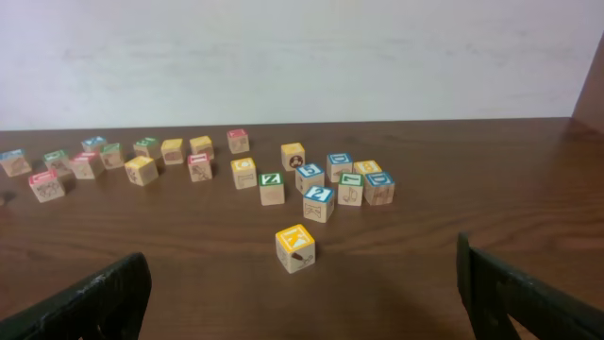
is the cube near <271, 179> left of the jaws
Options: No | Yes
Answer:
Yes
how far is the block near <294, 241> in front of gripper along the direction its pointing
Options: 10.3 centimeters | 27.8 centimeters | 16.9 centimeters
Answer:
16.9 centimeters
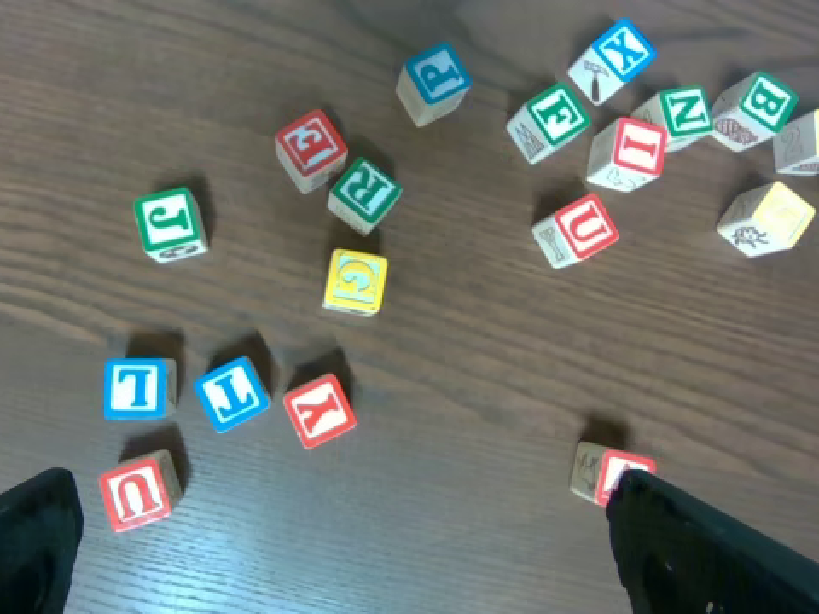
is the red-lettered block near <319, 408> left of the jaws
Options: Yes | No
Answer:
Yes
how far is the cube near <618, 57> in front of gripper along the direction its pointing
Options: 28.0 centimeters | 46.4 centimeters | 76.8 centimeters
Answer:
28.0 centimeters
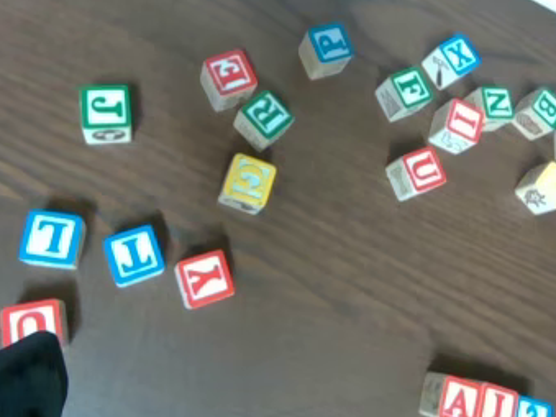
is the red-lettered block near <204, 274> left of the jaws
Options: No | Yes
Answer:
Yes
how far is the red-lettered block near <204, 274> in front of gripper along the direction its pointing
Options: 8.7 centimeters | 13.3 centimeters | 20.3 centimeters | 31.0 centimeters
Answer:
20.3 centimeters
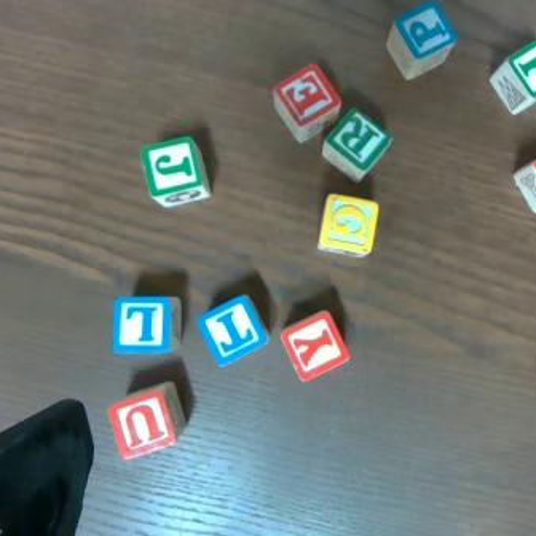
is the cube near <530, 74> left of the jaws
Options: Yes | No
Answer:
No
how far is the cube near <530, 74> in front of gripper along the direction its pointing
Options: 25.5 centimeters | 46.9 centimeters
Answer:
25.5 centimeters
